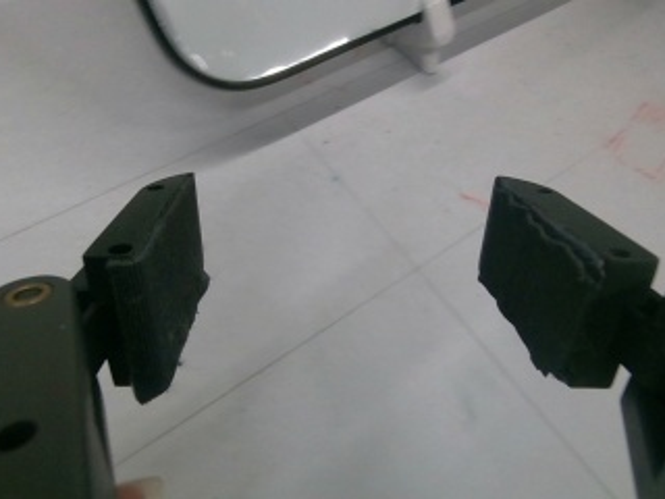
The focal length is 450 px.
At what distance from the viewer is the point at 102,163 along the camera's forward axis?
7.12 inches

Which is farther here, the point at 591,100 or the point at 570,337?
the point at 591,100

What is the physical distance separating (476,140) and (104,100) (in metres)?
0.17

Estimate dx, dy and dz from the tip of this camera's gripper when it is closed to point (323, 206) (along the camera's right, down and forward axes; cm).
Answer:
(-0.5, -1.2, 7.1)

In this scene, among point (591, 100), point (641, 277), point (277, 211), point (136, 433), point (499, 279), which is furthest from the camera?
point (591, 100)

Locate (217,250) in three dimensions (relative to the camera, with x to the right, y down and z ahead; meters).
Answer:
(-0.043, 0.000, 0.165)

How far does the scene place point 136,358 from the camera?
0.257ft

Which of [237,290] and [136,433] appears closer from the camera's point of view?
[136,433]

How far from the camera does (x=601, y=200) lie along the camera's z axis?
192mm

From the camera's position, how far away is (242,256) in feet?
0.54

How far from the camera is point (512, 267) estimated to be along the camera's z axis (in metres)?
0.10

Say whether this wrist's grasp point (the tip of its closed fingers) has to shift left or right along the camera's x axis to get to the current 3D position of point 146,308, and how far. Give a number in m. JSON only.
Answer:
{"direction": "left", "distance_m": 0.032}

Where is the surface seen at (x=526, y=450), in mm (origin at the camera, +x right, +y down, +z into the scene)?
(60, 62, 141)

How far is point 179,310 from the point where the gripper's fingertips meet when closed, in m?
0.04

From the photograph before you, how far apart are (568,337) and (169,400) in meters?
0.11

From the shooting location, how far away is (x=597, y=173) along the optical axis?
199mm

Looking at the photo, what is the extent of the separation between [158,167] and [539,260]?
14.9 centimetres

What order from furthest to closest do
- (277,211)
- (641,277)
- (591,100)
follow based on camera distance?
(591,100), (277,211), (641,277)

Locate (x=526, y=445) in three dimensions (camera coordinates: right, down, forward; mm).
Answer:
(60, 61, 141)

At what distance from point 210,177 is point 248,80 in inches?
1.61

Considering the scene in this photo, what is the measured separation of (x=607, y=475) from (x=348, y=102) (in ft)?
0.56

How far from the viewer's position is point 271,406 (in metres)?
0.14

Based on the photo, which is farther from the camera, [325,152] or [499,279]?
[325,152]

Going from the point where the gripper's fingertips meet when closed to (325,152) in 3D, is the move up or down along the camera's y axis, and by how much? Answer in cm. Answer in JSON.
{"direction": "up", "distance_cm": 3.7}

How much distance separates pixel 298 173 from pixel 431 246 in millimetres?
61

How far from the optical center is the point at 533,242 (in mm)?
93

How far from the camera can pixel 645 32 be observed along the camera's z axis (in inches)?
9.84
